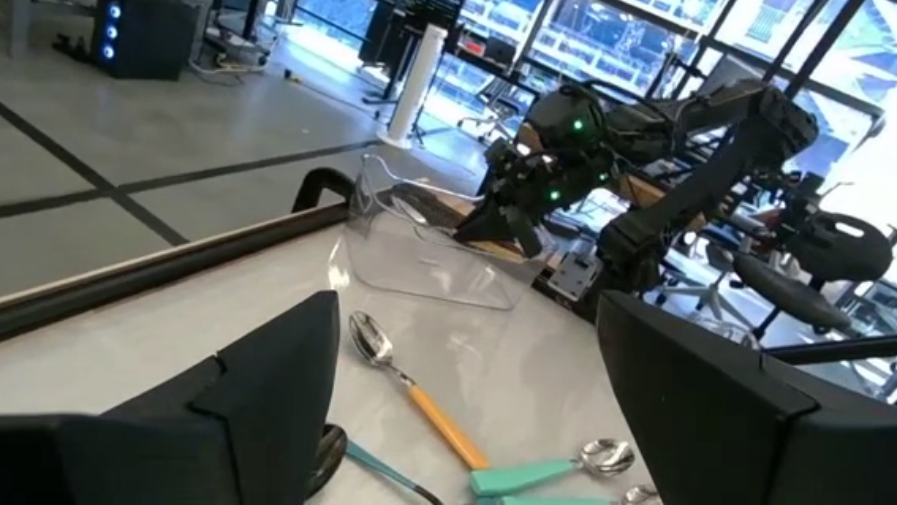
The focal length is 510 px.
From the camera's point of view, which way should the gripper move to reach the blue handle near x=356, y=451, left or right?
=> Left
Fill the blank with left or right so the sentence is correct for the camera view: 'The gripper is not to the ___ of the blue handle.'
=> Left
